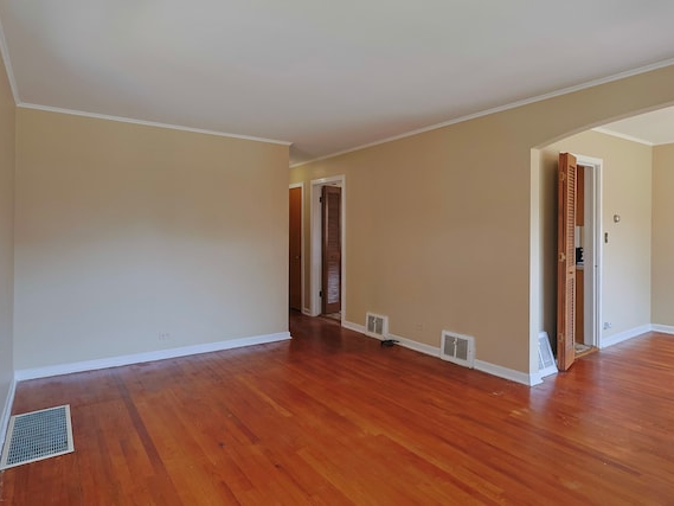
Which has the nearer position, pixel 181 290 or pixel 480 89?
pixel 480 89

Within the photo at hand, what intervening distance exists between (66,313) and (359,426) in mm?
2941

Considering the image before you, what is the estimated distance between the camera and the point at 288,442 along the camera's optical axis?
8.65ft

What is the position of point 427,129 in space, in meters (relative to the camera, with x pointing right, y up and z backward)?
(0.97, 1.34, -4.56)

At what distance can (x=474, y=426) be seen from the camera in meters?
2.88

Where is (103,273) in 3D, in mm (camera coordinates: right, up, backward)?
(-2290, -197, -4042)

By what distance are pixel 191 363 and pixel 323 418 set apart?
6.14ft

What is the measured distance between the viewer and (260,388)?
3543 mm

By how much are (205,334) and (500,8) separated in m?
4.02

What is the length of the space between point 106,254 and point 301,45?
2847 millimetres

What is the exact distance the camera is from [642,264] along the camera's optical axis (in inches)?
216

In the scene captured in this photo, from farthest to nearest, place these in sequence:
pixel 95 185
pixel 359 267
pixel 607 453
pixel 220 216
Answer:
pixel 359 267
pixel 220 216
pixel 95 185
pixel 607 453

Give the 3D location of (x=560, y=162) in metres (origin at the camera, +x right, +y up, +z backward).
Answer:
(2.10, 0.84, -3.97)

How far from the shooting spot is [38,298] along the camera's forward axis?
3.73m

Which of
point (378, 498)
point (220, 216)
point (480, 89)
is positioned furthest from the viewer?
point (220, 216)

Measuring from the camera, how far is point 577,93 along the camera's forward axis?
10.9 ft

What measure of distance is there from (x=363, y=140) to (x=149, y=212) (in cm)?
261

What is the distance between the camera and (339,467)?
2366 millimetres

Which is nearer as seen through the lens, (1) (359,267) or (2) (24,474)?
(2) (24,474)

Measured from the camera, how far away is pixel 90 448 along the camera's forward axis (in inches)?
99.8

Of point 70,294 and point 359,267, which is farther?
point 359,267

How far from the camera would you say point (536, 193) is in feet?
12.1

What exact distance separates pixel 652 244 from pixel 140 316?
6314mm
